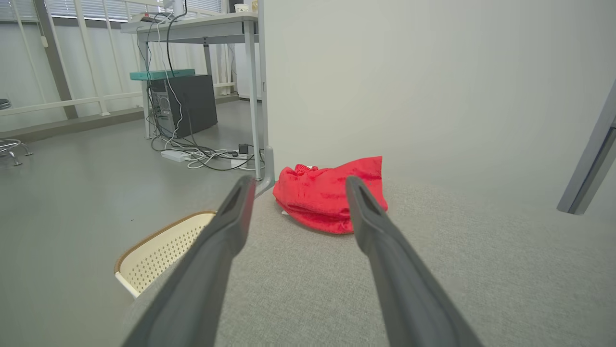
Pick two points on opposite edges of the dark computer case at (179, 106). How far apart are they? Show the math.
Physical span ~ 48.1 cm
Edge pixels: (154, 110), (214, 102)
Apparent span = sqrt((214 - 154)**2 + (110 - 102)**2) = 61 px
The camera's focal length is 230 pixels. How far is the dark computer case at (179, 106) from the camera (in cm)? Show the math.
Distance from the camera = focal length * physical span / apparent span = 230 * 48.1 / 61 = 181.4 cm
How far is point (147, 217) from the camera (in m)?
1.01
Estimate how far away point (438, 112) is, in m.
0.68
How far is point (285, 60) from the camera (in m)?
0.86
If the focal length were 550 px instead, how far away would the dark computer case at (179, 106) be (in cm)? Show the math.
Distance from the camera = focal length * physical span / apparent span = 550 * 48.1 / 61 = 433.7 cm
